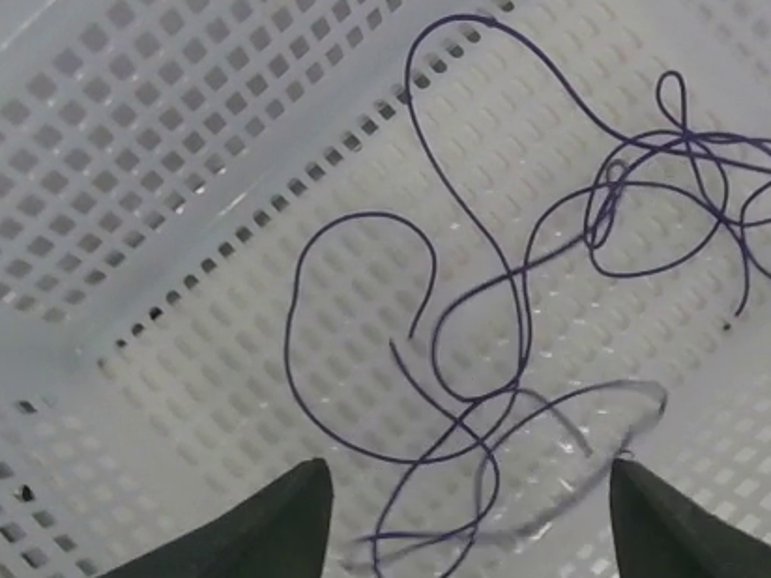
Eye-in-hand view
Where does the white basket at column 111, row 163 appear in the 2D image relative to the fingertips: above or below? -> above
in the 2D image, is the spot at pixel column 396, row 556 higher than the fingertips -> no
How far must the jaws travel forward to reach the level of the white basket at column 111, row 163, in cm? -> 13.8
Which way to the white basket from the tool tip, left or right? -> left
